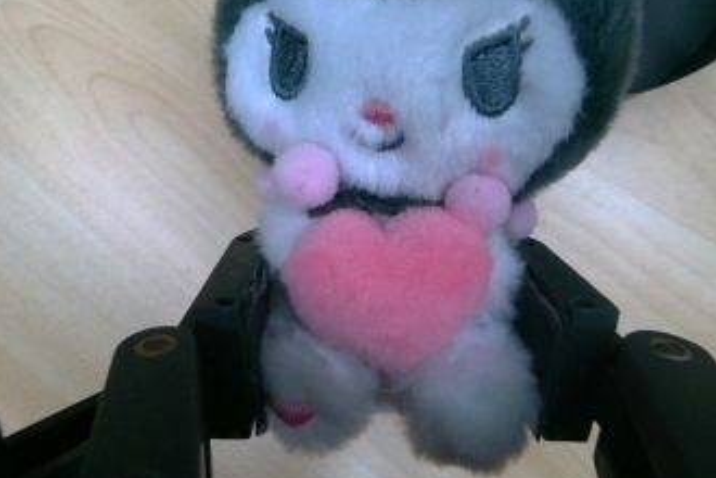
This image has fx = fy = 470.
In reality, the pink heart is 1.0 in wide.
